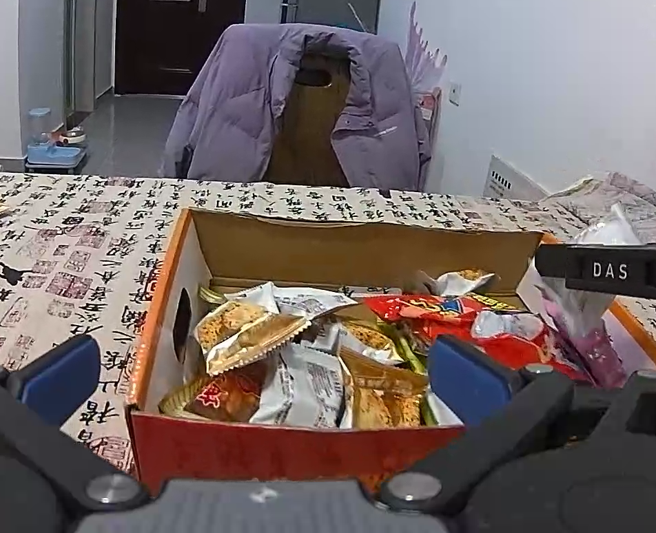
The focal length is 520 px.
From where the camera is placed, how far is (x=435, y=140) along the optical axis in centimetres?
209.0

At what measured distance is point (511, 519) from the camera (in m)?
0.06

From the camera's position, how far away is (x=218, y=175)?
3.791ft

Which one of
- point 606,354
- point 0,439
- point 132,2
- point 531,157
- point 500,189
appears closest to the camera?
point 0,439

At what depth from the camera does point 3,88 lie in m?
2.17

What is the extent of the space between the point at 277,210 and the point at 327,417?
0.37 metres

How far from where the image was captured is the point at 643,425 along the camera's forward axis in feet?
0.28

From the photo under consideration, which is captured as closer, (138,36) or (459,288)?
(459,288)

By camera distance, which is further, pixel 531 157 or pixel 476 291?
pixel 531 157

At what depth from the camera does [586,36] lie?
110.3 cm

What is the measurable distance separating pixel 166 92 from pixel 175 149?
360.2 centimetres

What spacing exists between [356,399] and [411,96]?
1.06 meters

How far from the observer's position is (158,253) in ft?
1.54

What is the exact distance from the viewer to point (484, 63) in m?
1.65

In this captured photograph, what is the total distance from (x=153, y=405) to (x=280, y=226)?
215 millimetres

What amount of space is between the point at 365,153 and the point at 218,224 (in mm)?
826

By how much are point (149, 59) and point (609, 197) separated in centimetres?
433.0

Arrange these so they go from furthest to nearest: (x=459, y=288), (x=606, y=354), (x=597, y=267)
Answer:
(x=459, y=288)
(x=606, y=354)
(x=597, y=267)

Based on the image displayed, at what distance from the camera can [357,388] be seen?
28.7cm

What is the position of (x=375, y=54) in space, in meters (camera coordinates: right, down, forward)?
(0.121, -0.495, 1.138)

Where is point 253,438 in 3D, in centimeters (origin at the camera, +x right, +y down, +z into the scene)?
(-3.1, 7.6, 21.8)

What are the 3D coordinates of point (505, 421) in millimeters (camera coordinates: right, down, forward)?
(30, 26, 80)
